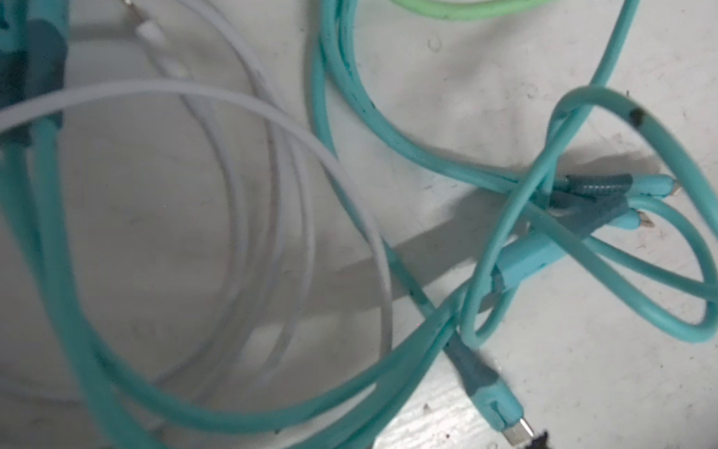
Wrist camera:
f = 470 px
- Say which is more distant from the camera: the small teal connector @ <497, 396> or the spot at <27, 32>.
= small teal connector @ <497, 396>
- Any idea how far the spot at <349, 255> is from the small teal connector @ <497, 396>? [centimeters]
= 5.5
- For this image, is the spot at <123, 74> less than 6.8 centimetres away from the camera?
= No.
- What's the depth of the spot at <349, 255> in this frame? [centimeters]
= 12.6
